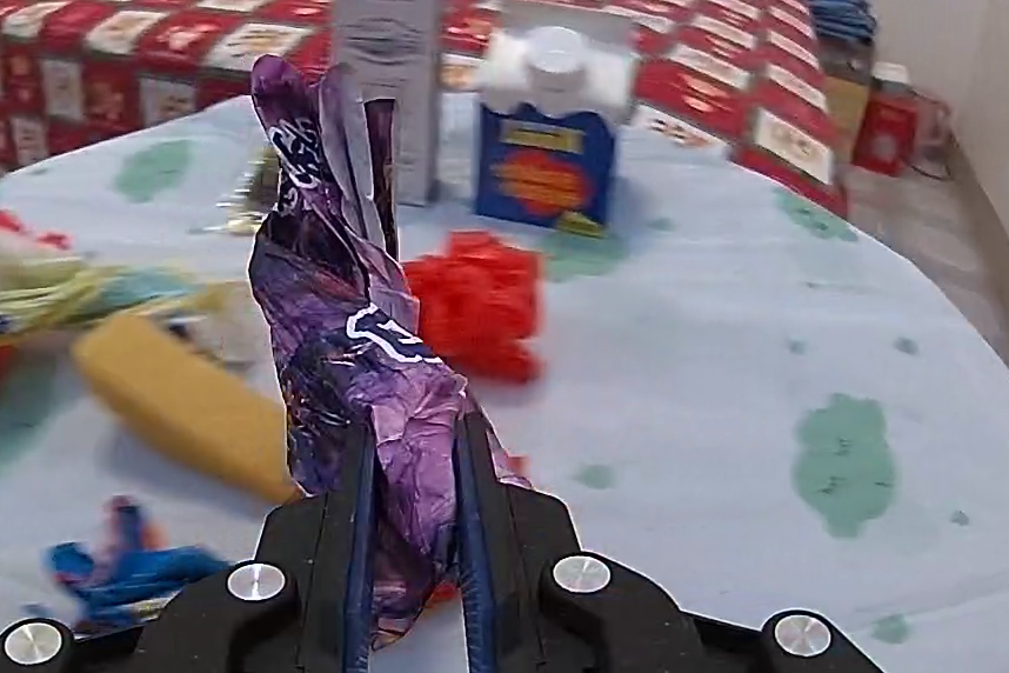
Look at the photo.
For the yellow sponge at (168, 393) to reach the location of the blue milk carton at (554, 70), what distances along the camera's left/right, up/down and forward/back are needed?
14.6 cm right, then 13.1 cm up, then 9.8 cm forward
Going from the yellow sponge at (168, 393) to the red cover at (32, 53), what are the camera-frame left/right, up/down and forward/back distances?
38.4 cm left, then 29.9 cm up, then 56.5 cm forward
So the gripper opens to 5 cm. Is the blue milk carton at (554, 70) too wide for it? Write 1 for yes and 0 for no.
1
